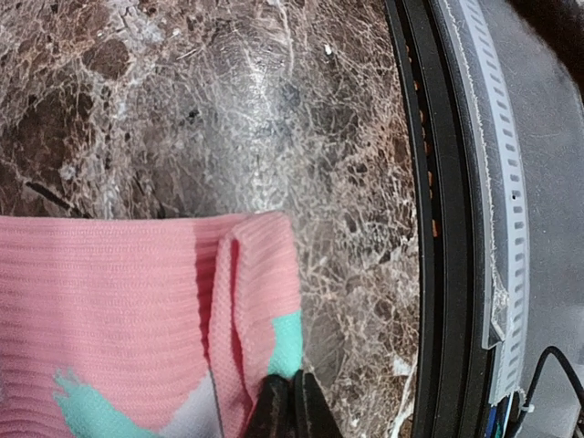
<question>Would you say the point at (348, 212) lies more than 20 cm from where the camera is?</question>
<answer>no</answer>
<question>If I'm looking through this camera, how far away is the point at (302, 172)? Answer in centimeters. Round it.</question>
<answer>I'd say 11 cm.</answer>
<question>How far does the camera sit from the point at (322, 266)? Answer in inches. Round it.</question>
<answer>Approximately 4 in.</answer>
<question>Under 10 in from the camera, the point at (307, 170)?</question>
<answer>yes</answer>
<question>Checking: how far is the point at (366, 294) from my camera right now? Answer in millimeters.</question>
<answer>I'd estimate 119 mm.</answer>
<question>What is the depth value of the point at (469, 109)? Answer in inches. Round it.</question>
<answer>6 in, roughly.</answer>
